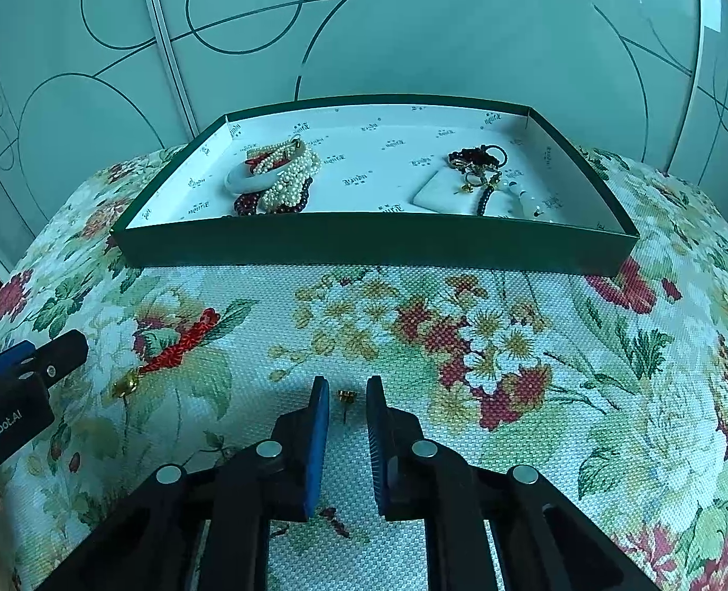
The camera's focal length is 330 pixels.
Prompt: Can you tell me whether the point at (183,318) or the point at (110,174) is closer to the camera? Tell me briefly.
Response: The point at (183,318) is closest.

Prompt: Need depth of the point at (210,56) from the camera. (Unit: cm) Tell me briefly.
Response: Depth: 29.3 cm.

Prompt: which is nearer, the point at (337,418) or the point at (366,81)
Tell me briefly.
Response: That would be the point at (337,418).

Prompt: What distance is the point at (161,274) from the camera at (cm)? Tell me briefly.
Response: About 18.6 cm from the camera.

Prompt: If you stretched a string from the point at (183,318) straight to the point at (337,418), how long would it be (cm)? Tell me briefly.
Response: Best guess: 10.4 cm.

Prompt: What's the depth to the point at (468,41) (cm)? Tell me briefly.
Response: Around 26.6 cm.

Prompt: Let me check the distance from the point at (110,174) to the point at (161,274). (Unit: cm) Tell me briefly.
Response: About 32.0 cm apart.

